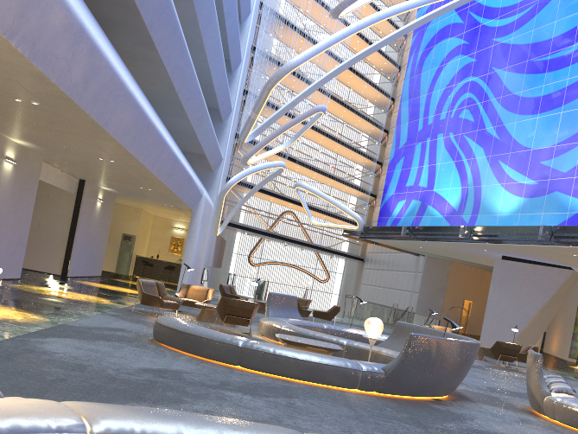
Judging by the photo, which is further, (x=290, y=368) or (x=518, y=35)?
(x=518, y=35)

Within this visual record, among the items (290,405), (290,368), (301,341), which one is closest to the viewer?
(290,405)

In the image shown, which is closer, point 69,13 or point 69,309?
point 69,13

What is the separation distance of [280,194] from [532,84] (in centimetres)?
2118

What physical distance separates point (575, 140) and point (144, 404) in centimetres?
2432

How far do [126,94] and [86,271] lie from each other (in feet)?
53.8

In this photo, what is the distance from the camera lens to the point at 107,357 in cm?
960

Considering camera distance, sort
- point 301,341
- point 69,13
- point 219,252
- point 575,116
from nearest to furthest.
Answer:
point 69,13
point 301,341
point 575,116
point 219,252

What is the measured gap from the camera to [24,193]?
20.1m

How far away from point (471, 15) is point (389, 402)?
30.1 m

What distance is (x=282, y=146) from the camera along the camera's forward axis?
105 ft

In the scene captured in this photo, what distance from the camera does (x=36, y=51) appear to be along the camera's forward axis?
372 inches

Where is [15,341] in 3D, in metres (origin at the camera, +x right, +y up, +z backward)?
(-3.43, -1.56, -9.42)

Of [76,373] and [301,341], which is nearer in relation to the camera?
[76,373]

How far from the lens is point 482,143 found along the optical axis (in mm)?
33773

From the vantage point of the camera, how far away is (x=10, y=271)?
2001 cm

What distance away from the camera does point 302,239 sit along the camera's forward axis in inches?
2069

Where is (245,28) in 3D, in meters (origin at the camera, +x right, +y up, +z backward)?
(-2.23, 9.61, -39.92)

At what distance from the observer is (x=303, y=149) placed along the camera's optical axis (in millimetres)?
51265

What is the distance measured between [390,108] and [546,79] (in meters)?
33.1

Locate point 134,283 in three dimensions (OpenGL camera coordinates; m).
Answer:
(-6.42, -2.74, -31.49)

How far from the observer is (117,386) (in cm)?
774

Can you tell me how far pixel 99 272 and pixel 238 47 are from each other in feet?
42.8
